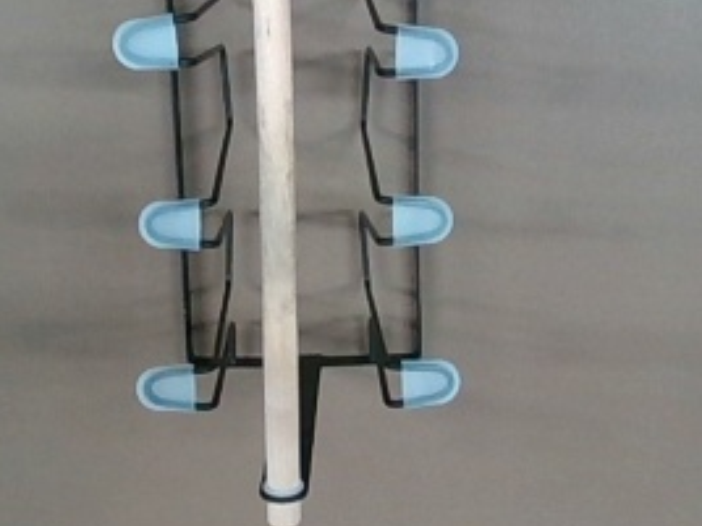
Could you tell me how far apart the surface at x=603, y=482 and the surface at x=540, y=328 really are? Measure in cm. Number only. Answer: 10.3
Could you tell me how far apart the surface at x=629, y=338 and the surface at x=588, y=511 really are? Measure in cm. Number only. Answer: 10.8
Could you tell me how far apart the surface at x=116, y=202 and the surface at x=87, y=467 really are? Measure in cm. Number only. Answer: 15.9
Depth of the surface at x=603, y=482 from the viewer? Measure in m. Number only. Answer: 0.596
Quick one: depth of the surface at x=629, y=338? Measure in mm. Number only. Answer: 574
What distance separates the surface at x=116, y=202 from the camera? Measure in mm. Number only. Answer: 556
